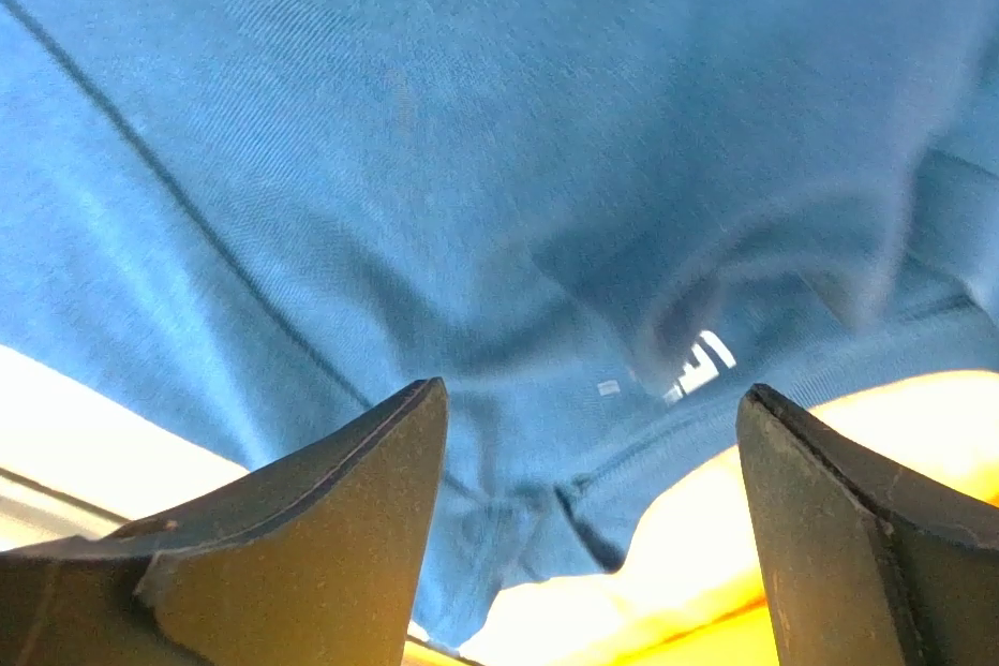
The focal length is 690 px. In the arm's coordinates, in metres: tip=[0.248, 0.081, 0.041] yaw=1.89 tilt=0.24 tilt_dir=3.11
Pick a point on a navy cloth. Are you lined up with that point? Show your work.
Navy cloth: pixel (330, 164)
Going straight down, the gripper lands at: (580, 314)
Gap right in the image ≈ -0.051 m
Gap up in the image ≈ 0.043 m
Image right, in the arm's axes = (cos(yaw), sin(yaw)) = (cos(1.89), sin(1.89)) = (-0.314, 0.949)
Image up, in the arm's axes = (-sin(yaw), cos(yaw)) = (-0.949, -0.314)
Move = gap right × image right + gap up × image up = -0.051 × (-0.314, 0.949) + 0.043 × (-0.949, -0.314) = (-0.025, -0.062) m
Target = tip + move = (0.248, 0.081) + (-0.025, -0.062) = (0.223, 0.019) m
Length of the move = √((-0.025)² + (-0.062)²) = 0.067 m
Lined up (within 0.02 m)? 0.067 ≥ 0.02, so no
